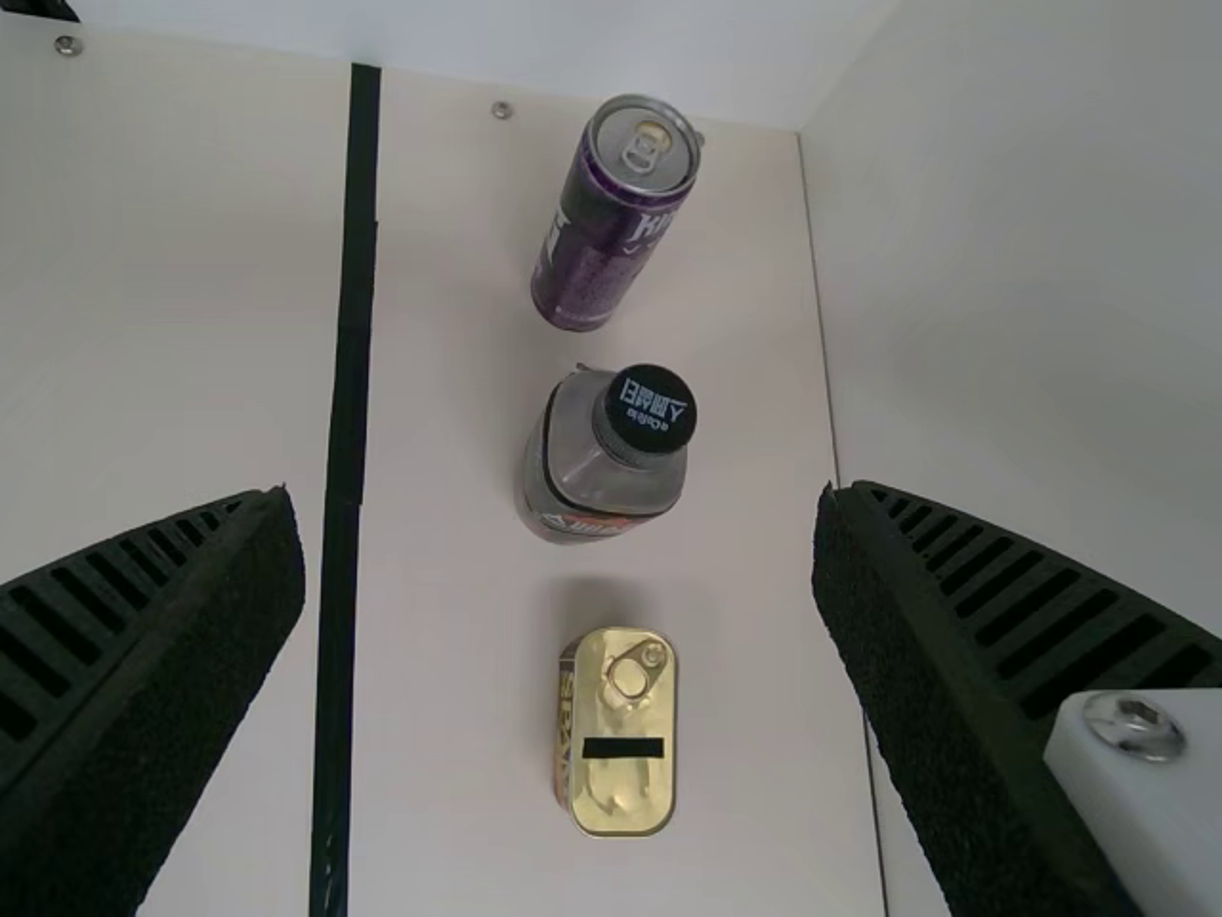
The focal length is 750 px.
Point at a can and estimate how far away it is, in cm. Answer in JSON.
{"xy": [634, 170], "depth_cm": 34.2}
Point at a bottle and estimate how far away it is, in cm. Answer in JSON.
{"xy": [604, 472], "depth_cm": 31.8}
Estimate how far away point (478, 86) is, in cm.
50.6
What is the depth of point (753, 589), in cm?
46.7
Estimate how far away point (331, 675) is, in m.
0.392
